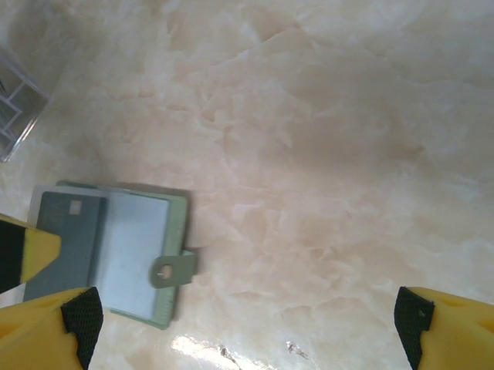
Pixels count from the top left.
L/R of the grey card at column 69, row 231 w.r.t. gripper:
left
the grey card at column 69, row 231 z distance from camera (inches):
10.4
